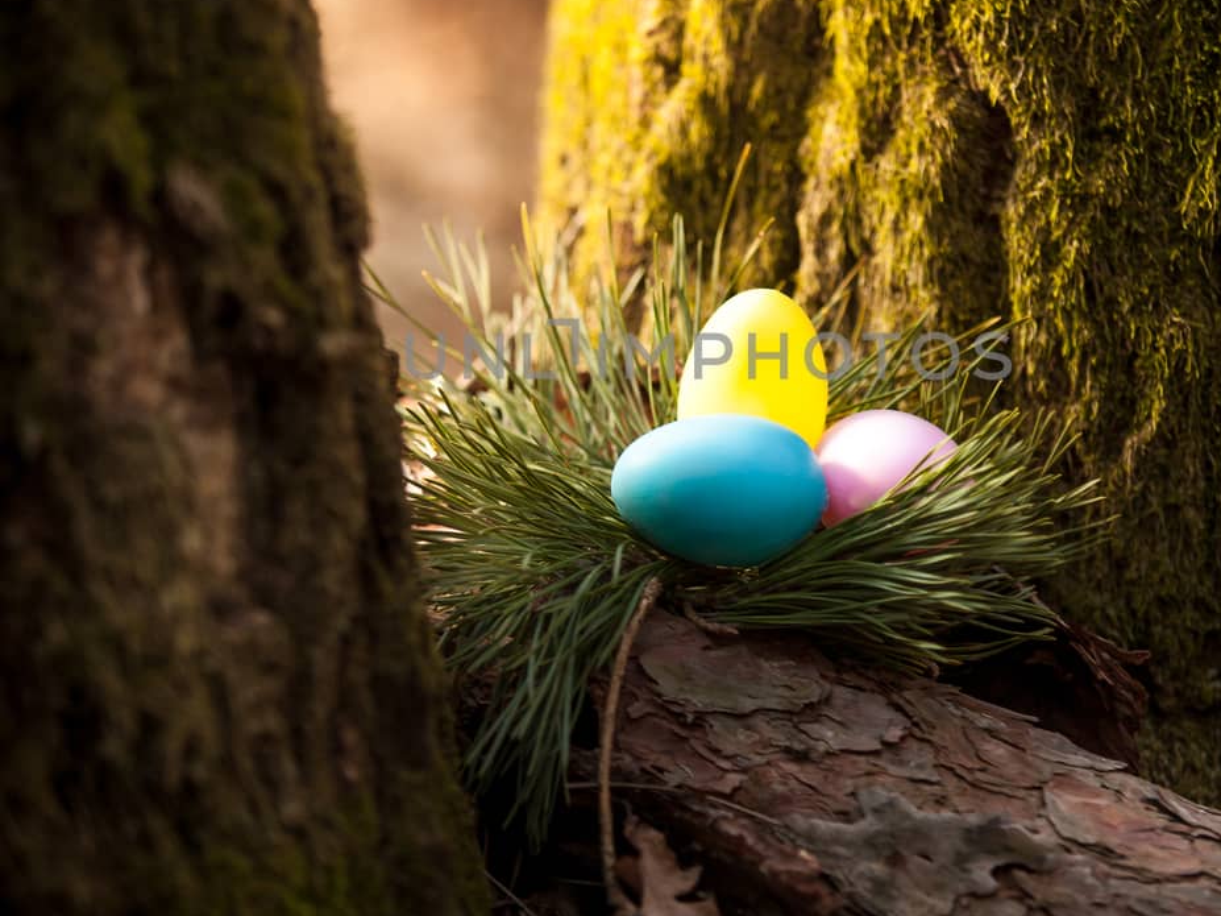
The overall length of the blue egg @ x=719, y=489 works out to 0.06 metres.
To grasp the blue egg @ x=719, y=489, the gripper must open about 0.04 metres.
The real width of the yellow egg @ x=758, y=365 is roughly 0.04 metres.
